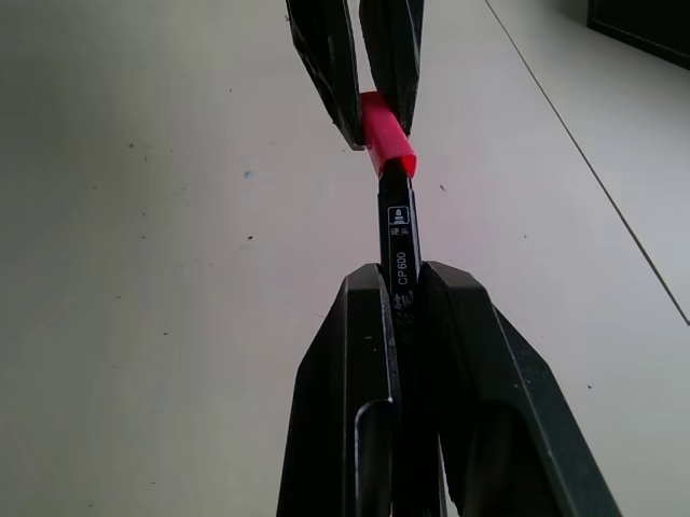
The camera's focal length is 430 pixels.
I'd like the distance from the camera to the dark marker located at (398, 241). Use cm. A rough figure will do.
10 cm
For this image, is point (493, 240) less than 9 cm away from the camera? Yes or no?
no
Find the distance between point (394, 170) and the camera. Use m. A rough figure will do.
0.11 m
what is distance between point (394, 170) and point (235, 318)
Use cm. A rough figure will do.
10 cm
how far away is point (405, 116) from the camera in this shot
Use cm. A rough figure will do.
12 cm
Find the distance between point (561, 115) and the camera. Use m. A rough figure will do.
0.28 m
